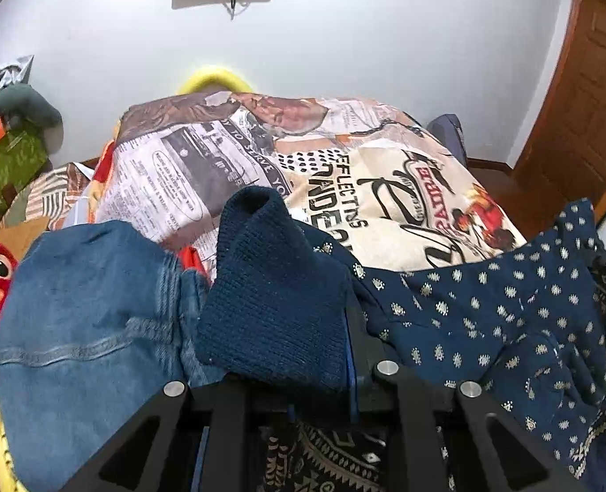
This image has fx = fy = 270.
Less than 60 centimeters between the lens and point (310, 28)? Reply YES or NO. NO
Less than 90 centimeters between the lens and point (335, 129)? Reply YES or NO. YES
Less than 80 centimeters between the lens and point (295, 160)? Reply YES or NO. YES
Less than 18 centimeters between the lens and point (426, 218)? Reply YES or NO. NO
